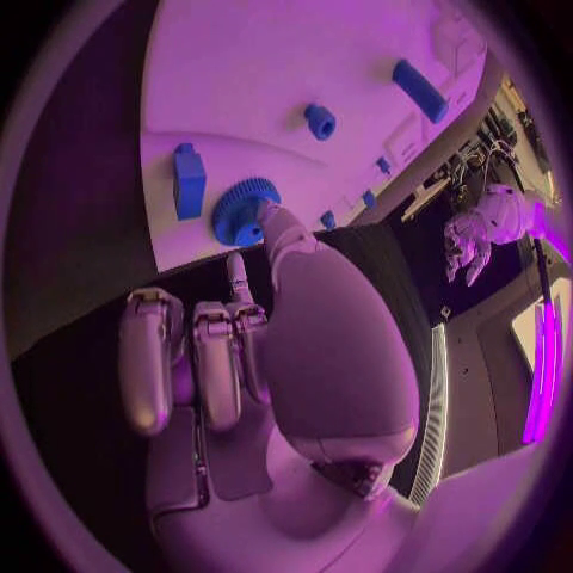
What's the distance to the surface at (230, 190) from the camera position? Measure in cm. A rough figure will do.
10 cm.

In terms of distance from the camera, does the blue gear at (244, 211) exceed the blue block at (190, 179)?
Yep.

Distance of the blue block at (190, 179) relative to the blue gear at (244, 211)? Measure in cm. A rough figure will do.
6 cm.

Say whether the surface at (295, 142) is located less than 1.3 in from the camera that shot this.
Nope.

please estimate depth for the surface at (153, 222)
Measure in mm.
82 mm.

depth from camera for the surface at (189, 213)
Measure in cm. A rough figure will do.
7 cm.

